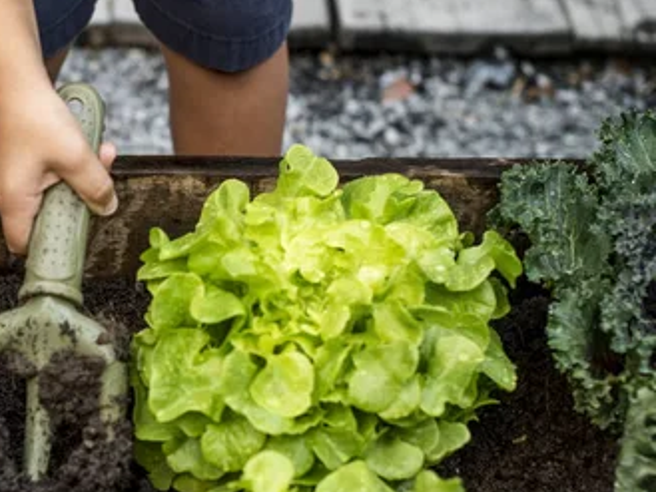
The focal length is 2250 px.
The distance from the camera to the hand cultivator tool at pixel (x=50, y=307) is 1.32 meters.
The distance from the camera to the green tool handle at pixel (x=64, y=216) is 1.33 meters.
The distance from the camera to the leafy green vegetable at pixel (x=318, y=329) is 1.31 meters.
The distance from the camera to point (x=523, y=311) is 1.48 meters.
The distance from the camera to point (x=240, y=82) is 1.75 meters.
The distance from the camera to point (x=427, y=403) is 1.31 meters.
